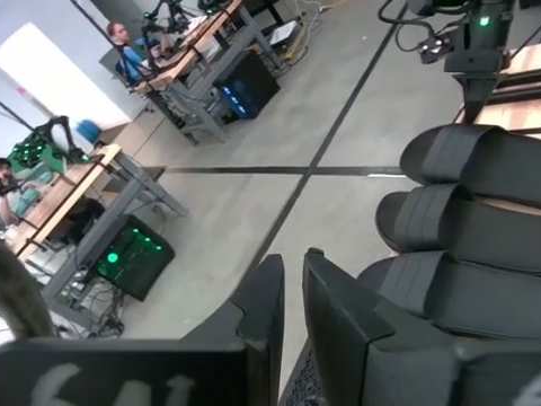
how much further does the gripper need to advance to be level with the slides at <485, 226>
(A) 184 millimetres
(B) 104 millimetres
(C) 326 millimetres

C

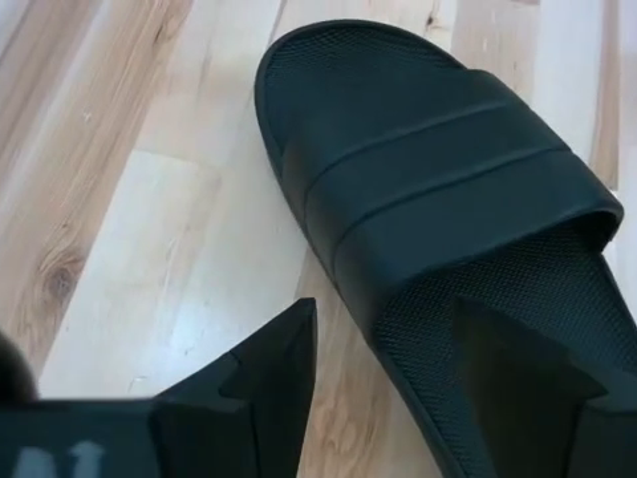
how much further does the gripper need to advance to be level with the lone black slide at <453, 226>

25 millimetres

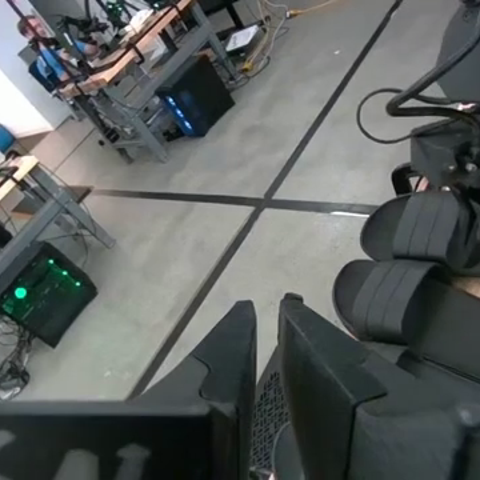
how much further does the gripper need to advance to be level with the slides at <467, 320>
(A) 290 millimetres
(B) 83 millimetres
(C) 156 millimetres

A

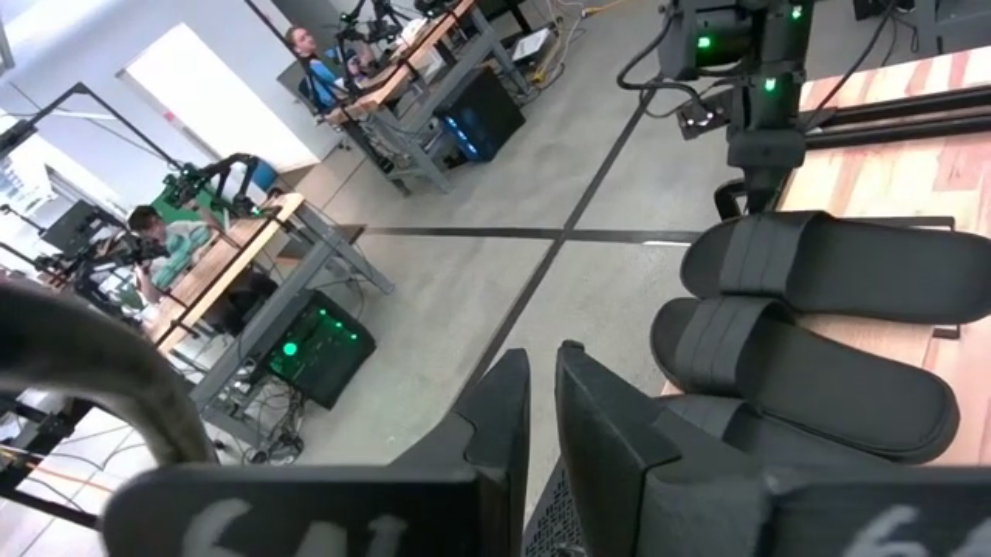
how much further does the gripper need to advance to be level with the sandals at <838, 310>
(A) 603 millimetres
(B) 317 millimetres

B

